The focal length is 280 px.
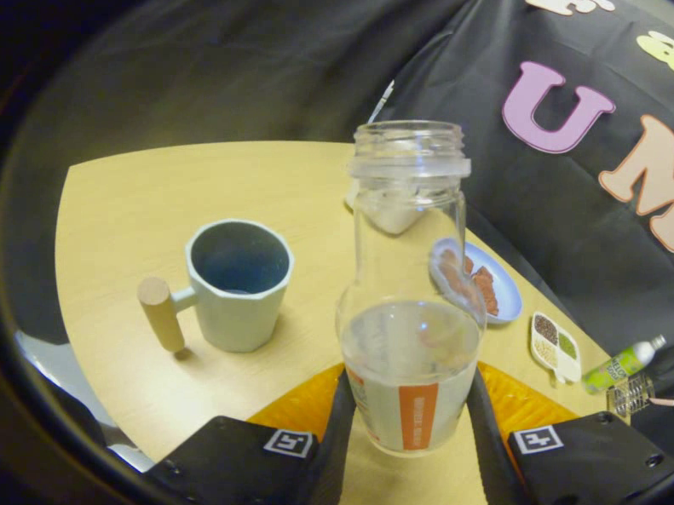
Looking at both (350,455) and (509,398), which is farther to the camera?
(350,455)

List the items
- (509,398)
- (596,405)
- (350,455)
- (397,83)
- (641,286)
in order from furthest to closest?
(397,83), (641,286), (596,405), (350,455), (509,398)

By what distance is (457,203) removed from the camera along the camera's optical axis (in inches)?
3.28

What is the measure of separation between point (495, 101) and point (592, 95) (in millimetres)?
307

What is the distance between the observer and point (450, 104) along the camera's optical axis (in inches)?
28.69

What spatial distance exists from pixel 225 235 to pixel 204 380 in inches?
5.79

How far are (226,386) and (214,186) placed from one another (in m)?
0.366

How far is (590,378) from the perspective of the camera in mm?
296

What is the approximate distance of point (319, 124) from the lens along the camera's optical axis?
31.43 inches

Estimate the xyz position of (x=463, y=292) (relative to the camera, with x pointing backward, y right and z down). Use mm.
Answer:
(-90, 44, 16)

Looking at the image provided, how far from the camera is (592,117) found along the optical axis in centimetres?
40.7

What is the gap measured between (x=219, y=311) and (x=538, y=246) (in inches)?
32.10

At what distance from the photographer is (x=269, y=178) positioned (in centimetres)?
52.4

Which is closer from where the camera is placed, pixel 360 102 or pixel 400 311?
pixel 400 311

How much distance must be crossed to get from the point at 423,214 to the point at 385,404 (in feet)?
0.289

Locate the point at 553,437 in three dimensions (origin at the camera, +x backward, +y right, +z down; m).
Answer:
(-0.046, 0.059, 0.067)

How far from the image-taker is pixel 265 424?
87 mm

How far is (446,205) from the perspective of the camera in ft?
0.264

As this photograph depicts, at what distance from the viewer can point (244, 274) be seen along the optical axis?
270mm

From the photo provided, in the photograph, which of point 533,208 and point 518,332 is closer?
point 518,332

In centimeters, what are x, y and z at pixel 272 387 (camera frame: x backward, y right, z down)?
(-22.3, -6.8, 13.7)

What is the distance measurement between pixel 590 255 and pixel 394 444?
2.558ft

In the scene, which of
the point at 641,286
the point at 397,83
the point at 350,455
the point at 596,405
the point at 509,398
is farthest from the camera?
the point at 397,83
